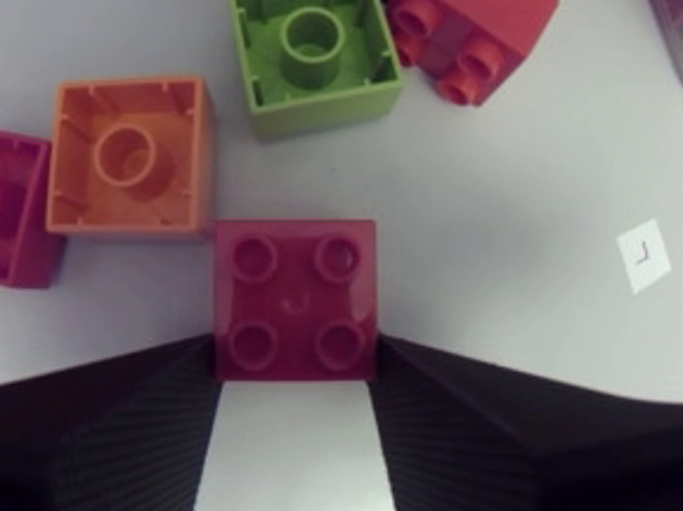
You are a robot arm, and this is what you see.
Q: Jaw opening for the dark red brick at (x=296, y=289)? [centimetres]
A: 3.0 cm
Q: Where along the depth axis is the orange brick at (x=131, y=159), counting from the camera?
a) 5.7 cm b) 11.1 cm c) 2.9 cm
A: b) 11.1 cm
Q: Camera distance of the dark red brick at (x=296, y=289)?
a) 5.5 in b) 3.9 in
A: b) 3.9 in
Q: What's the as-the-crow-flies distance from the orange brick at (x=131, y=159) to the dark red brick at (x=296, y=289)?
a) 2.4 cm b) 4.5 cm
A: b) 4.5 cm
